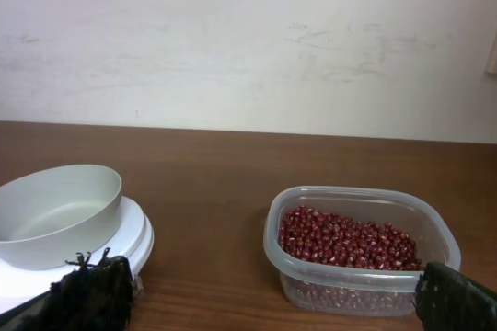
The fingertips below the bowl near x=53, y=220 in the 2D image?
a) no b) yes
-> b
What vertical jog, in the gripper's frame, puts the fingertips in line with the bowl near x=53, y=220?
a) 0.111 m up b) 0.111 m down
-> b
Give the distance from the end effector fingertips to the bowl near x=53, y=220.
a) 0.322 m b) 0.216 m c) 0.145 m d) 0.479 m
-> a
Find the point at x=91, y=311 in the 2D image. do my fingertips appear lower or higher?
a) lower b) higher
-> b
